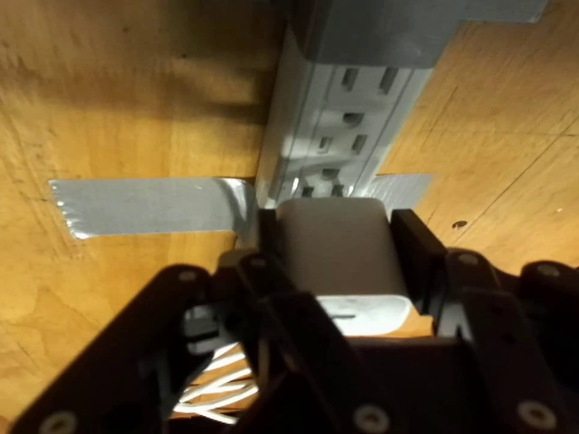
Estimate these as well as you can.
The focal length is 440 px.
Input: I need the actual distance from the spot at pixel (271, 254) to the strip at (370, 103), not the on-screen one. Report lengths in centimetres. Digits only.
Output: 6.0
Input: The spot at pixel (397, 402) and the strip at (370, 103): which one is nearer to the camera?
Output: spot at pixel (397, 402)
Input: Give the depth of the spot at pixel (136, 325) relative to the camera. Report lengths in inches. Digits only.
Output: 3.8
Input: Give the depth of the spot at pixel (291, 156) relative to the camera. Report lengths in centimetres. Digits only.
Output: 16.3
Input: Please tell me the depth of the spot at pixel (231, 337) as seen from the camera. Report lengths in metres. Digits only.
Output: 0.122
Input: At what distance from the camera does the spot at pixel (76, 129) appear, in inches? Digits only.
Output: 6.8
